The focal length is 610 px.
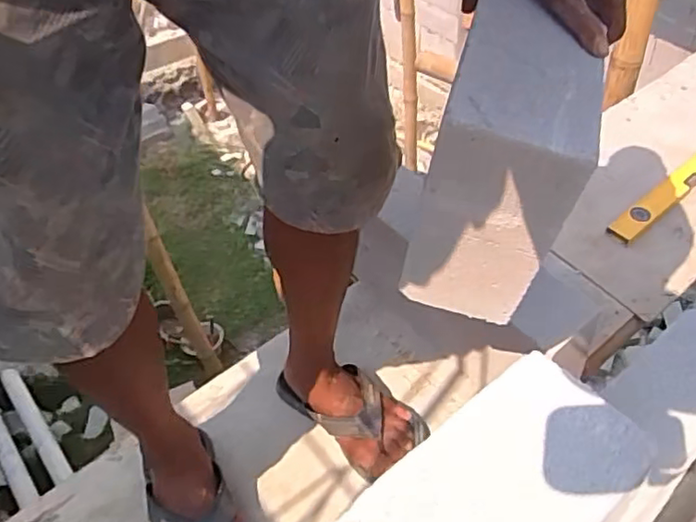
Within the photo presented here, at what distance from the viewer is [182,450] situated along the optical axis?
2.427 ft

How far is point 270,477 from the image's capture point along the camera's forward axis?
831mm

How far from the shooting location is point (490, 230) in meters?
0.422

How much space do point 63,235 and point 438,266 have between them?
10.33 inches

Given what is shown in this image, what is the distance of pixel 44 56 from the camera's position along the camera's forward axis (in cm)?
42.7

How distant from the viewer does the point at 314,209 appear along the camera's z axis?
1.956ft

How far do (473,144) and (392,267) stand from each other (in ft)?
2.100

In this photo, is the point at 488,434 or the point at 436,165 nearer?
the point at 488,434

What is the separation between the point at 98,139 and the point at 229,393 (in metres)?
0.542

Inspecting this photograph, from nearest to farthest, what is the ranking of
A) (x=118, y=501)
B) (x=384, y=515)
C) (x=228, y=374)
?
(x=384, y=515), (x=118, y=501), (x=228, y=374)

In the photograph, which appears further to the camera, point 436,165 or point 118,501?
point 118,501

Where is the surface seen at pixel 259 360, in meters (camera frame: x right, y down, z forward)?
(-0.127, 0.152, 0.954)

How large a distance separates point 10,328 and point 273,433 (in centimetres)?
45.4

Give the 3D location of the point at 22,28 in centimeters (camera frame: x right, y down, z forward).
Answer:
(-19.1, -14.0, 41.0)

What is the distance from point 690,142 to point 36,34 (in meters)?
1.273

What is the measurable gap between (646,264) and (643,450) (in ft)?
2.626

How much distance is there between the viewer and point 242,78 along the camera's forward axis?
50.4 cm

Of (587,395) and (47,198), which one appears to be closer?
(587,395)

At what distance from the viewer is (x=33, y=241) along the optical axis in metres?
0.446

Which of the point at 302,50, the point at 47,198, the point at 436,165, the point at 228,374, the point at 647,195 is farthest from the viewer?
the point at 647,195

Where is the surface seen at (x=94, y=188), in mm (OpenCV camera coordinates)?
(-173, -51, 466)

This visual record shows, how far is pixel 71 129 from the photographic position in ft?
1.468

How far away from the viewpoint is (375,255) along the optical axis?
3.313 ft
